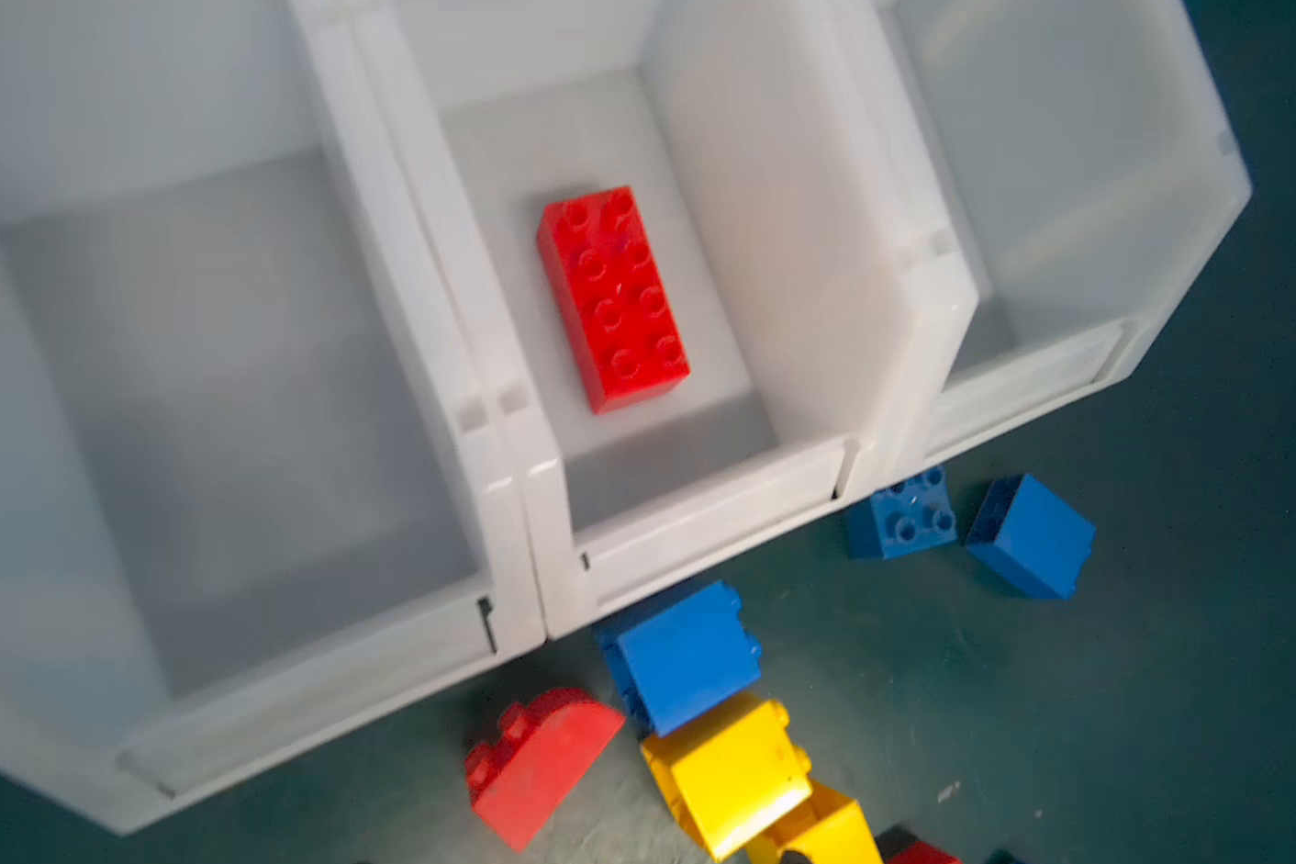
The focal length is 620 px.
Compared to the blue brick at [1028, 536], is the yellow lego at [728, 766] more to the left or to the right in this photo?
[a] right
[b] left
[b] left
Toward which side of the frame must the small red studded plastic brick at [594, 246] be moved to get to the blue brick at [1028, 536]? Choose left or right.
[a] left
[b] right
[b] right
Which direction on screen, down or up, brings the yellow lego at [728, 766] to the small red studded plastic brick at [594, 246]?
[a] down
[b] up
[b] up
Compared with 2 centimetres, is the small red studded plastic brick at [594, 246] narrower?
[a] No
[b] Yes
[a] No
